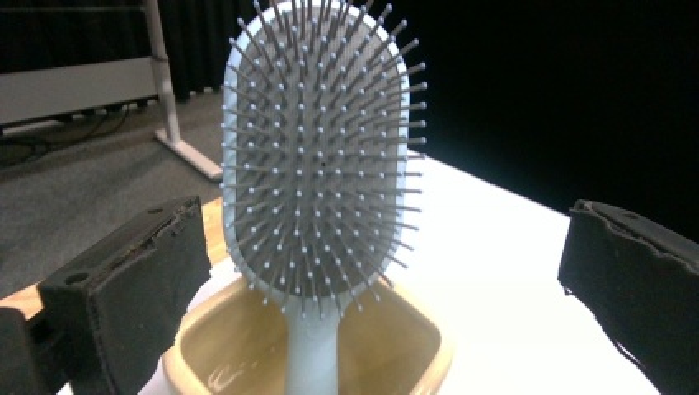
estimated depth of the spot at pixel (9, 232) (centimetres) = 112.3
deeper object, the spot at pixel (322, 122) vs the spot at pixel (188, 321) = spot at pixel (188, 321)
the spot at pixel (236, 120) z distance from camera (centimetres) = 11.8
